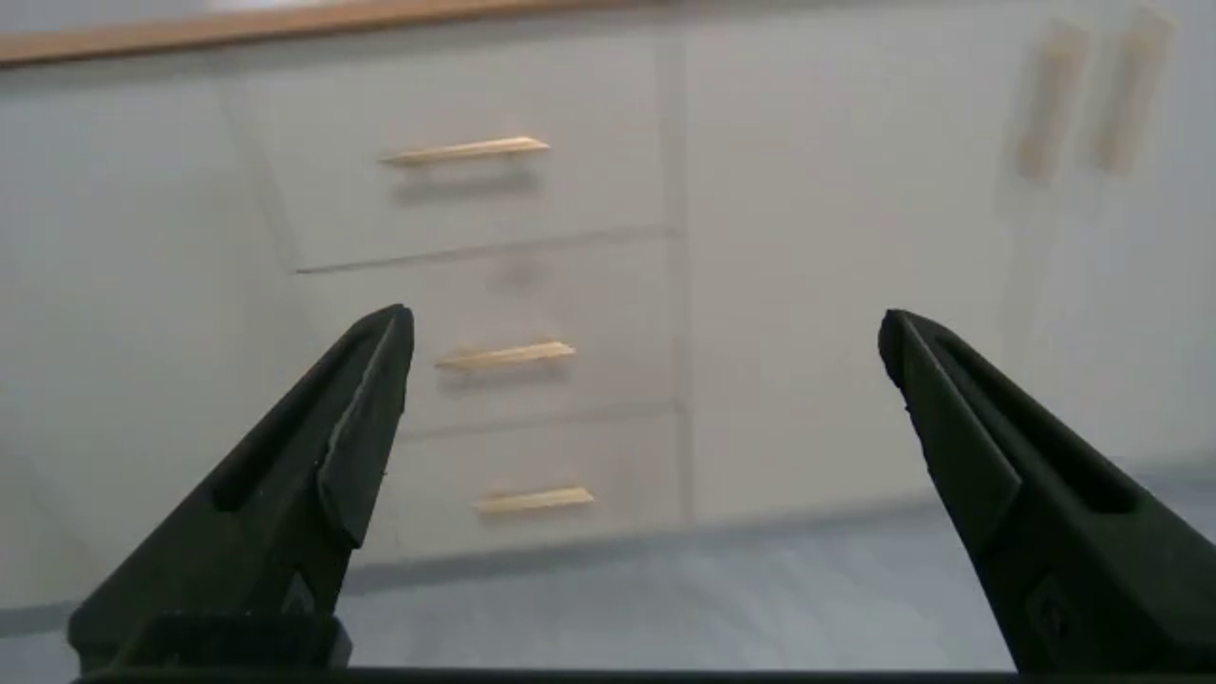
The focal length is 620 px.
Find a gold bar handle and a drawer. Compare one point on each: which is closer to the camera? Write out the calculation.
Gold bar handle: at (567, 496), depth ≈ 85.7 cm
Drawer: at (361, 97), depth ≈ 57.5 cm
Depths: 57.5 < 85.7
Answer: drawer
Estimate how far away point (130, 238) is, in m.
0.628
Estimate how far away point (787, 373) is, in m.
0.793
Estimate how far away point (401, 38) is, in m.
0.551
